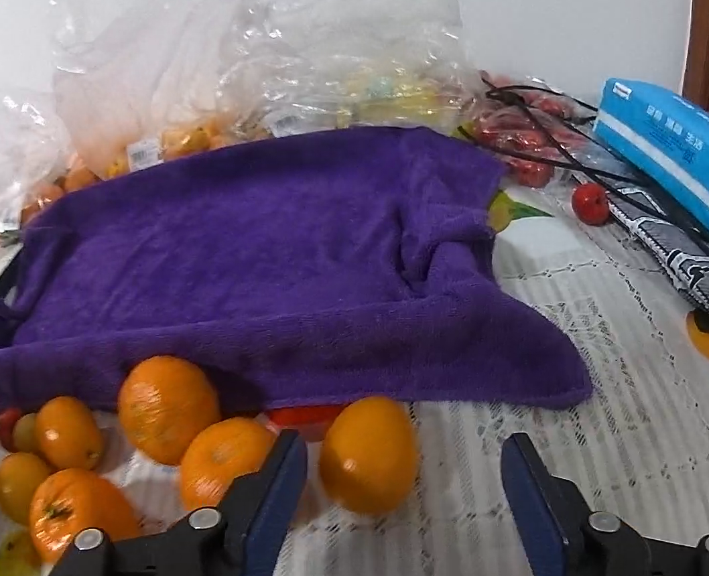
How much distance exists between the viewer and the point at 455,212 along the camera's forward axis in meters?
0.182

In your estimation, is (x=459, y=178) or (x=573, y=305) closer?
(x=573, y=305)

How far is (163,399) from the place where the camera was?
133 millimetres

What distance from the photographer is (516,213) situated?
24.4 cm

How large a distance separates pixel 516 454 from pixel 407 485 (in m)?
0.042

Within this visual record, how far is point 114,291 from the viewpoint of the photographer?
0.240 metres

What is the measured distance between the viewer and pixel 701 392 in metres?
0.130

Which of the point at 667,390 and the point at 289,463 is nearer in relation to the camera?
the point at 289,463

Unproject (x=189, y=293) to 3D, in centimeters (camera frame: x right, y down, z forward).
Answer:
(-9.4, 0.1, 22.4)

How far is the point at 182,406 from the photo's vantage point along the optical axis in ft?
0.441

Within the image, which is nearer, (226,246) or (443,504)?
(443,504)

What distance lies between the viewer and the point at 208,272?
9.34 inches

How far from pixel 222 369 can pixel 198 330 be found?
0.058 feet

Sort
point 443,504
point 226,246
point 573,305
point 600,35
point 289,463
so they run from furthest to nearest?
1. point 600,35
2. point 226,246
3. point 573,305
4. point 443,504
5. point 289,463

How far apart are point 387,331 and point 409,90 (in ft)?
0.669

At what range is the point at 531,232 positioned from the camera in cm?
22.8

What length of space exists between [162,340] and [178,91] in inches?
11.14

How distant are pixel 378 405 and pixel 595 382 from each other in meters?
0.095

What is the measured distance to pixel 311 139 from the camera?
0.991 ft

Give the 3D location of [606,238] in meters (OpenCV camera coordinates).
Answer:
(0.157, -0.036, 0.224)

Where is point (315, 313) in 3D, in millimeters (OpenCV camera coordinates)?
(-14, 9, 147)

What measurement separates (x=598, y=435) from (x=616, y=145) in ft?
0.814

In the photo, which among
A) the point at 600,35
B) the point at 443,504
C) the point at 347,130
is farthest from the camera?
the point at 600,35
